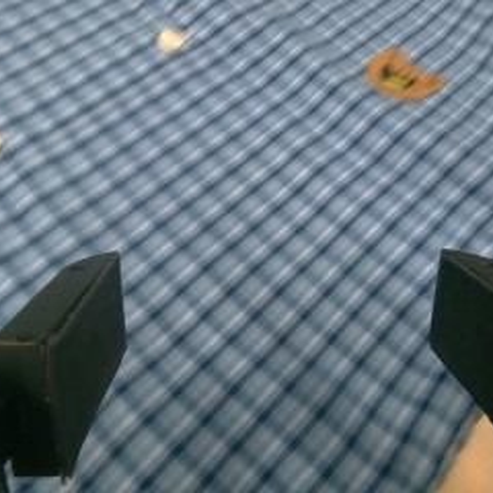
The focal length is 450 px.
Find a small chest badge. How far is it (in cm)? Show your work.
Position in the image: (401, 77)
Endpoints: (372, 58), (426, 96)
Span in pixels = sqrt((426 - 372)^2 + (96 - 58)^2) = 66 px
True span ≈ 2.8 cm
Depth = focal length * true span / span in pixels = 450 * 2.8 / 66 = 19.1 cm
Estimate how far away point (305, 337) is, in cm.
13.7
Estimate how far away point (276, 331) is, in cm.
13.7
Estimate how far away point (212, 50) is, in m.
0.180
